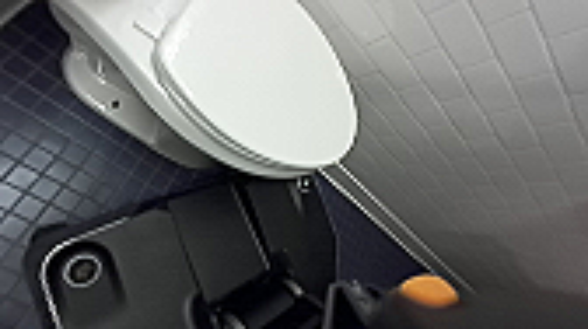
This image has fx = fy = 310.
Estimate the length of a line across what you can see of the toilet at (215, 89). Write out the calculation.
True size ≈ 68.5 cm
Edges: (75, 89), (348, 89)
Size in the image = 348 - 75 = 273 px
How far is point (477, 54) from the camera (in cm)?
64.9
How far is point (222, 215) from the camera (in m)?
0.752
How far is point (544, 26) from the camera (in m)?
0.556
